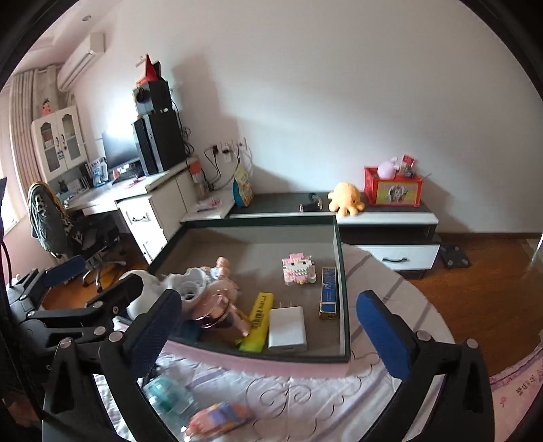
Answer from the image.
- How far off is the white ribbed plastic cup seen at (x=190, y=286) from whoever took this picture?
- ~229 millimetres.
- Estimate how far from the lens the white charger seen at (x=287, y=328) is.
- ~204 millimetres.
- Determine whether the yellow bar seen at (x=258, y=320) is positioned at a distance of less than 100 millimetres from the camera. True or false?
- False.
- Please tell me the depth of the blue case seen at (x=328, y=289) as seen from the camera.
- ~248 millimetres.
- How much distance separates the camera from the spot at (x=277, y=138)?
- ~1149 millimetres.
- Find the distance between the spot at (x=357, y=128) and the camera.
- ~1005 millimetres.
